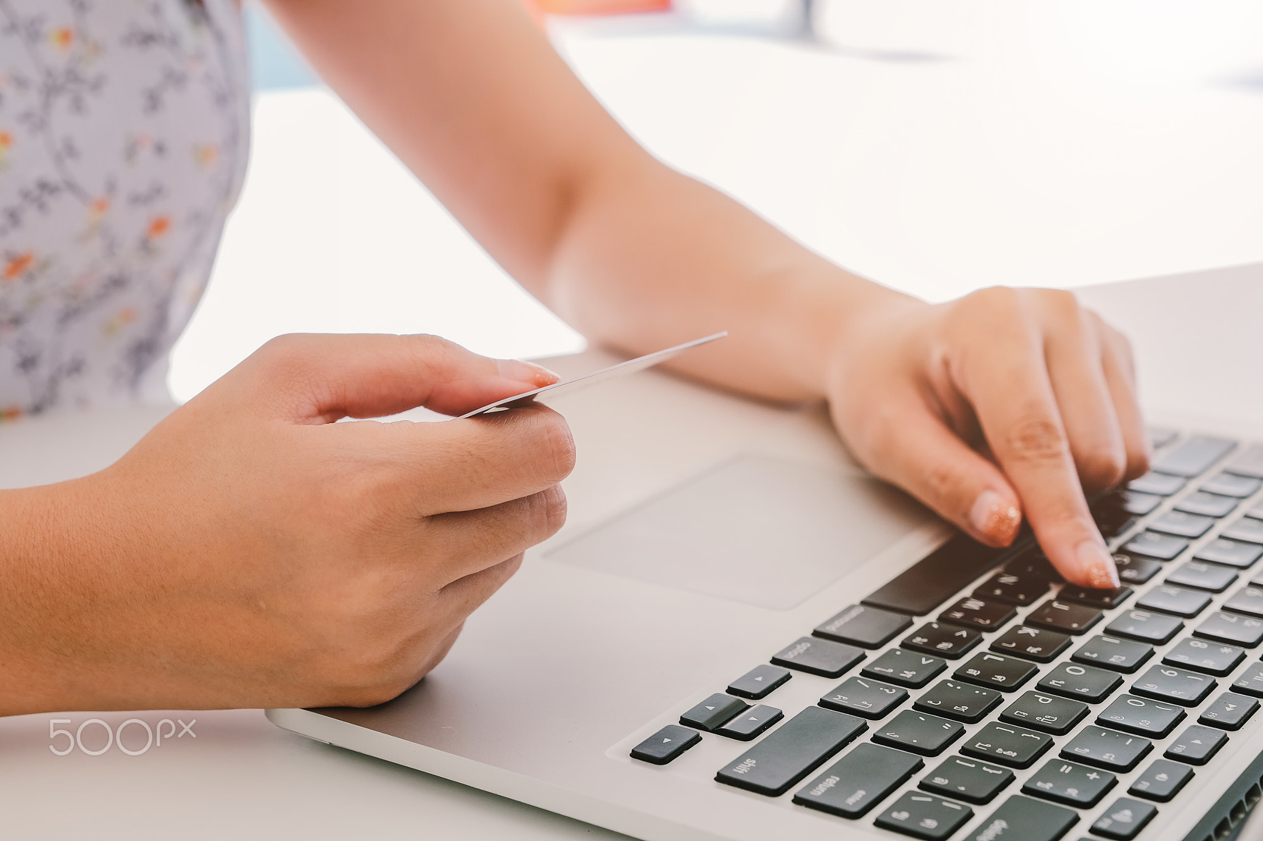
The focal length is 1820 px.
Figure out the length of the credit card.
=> 2.9 inches.
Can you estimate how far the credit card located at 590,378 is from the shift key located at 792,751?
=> 4.4 inches.
